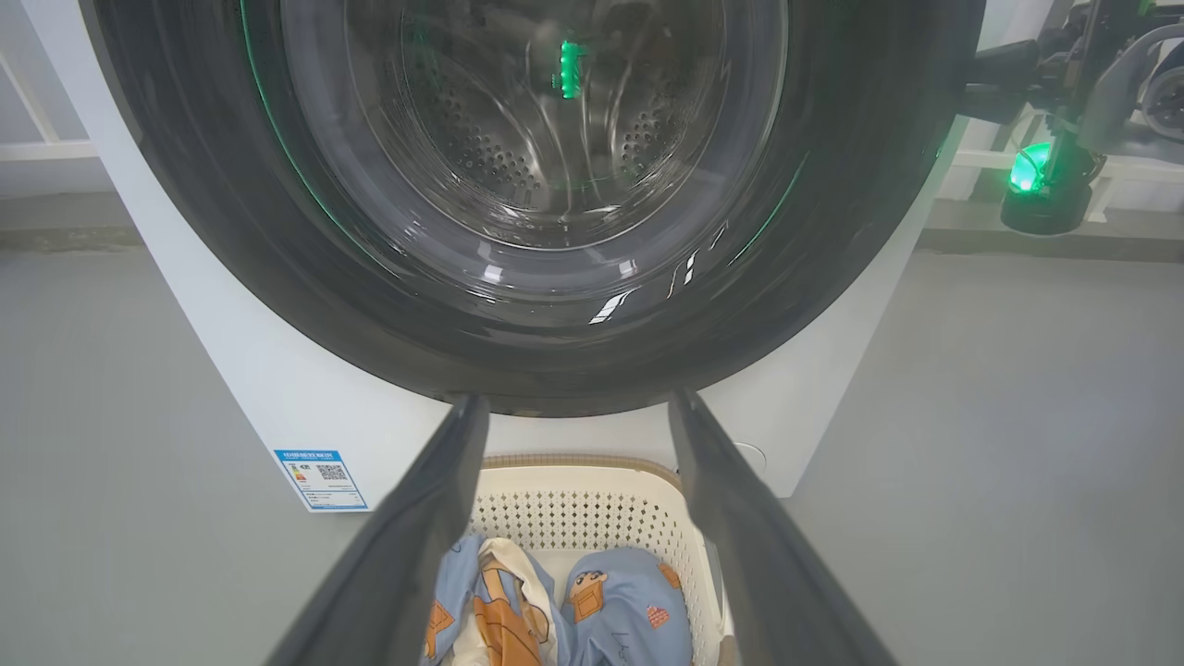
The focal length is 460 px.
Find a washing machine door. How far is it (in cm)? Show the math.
Position in the image: (232, 232)
Opposite edges: (179, 209), (906, 209)
Size in the image = 906 − 179 = 727 px
Physical size ≈ 45.8 cm
Distance = focal length × physical size / size in the image = 460 × 45.8 / 727 = 29.0 cm
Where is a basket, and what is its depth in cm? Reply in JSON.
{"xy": [593, 499], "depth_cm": 47.5}
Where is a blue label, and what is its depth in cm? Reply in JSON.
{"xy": [321, 478], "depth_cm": 49.0}
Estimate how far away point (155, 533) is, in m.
0.520
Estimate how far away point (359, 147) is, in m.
0.311
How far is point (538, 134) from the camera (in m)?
0.338
